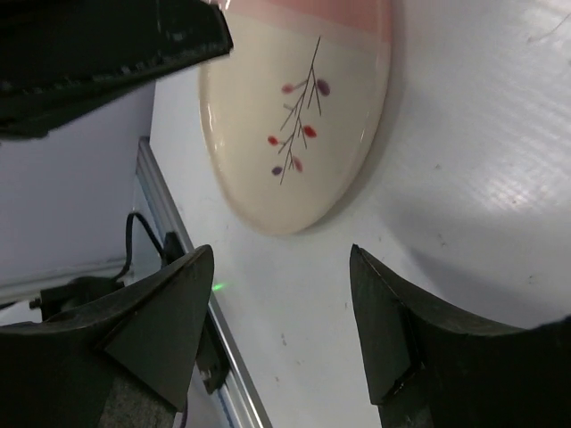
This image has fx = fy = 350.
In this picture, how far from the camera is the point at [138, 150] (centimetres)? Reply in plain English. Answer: The camera's distance to the point at [138, 150] comes out to 57.9 cm.
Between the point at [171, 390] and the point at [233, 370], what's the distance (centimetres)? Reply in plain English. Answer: Between the point at [171, 390] and the point at [233, 370], the distance is 26.8 cm.
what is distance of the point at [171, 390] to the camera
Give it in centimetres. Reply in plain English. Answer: Along the camera's viewing axis, the point at [171, 390] is 10.1 cm out.
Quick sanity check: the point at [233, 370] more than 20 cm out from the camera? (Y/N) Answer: Y
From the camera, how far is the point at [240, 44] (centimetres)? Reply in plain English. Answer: The camera's distance to the point at [240, 44] comes out to 27.8 cm.
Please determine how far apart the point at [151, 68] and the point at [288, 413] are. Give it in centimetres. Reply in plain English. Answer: The real-world distance between the point at [151, 68] and the point at [288, 413] is approximately 26.7 cm.
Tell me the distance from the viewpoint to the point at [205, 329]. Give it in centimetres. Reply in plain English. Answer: In this image, the depth of the point at [205, 329] is roughly 38.0 cm.
